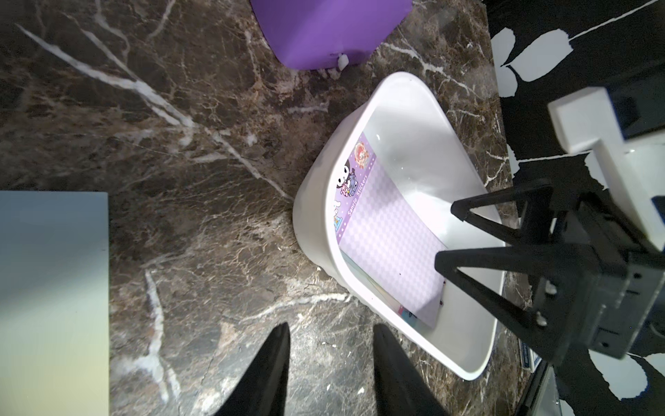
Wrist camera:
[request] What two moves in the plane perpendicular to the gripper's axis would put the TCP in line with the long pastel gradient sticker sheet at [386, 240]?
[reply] right by 6.0cm / down by 4.8cm
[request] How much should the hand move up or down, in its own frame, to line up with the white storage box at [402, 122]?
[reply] up by 5.4cm
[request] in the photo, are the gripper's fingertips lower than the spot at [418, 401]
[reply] no
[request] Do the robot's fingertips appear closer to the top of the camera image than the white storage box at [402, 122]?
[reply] no
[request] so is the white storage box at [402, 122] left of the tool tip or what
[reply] no
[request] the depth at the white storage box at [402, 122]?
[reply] approx. 20.7cm
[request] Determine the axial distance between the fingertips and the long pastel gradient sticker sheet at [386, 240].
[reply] approx. 12.8cm
